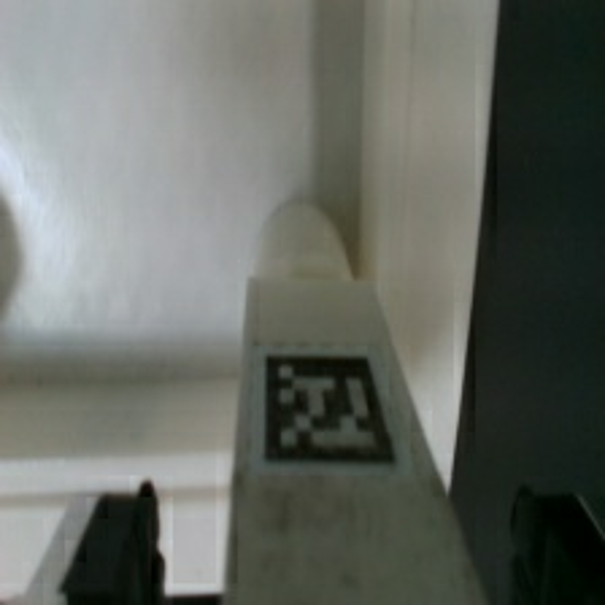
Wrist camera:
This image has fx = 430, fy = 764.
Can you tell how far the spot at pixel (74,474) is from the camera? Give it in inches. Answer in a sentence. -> From the viewpoint of this photo, the spot at pixel (74,474) is 4.7 in away.
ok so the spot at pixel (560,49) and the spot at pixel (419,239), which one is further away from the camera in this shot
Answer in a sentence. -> In terms of distance to the camera, between the spot at pixel (560,49) and the spot at pixel (419,239) the larger belongs to the spot at pixel (560,49).
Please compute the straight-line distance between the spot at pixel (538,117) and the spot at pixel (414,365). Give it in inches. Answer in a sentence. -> The 3D distance between the spot at pixel (538,117) and the spot at pixel (414,365) comes to 2.5 in.
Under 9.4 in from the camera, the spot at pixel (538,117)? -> yes
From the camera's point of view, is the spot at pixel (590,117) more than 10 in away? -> no
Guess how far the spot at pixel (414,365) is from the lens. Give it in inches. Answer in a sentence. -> From the lens, the spot at pixel (414,365) is about 4.6 in away.
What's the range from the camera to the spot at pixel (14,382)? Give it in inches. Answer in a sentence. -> The distance from the camera to the spot at pixel (14,382) comes out to 5.4 in.
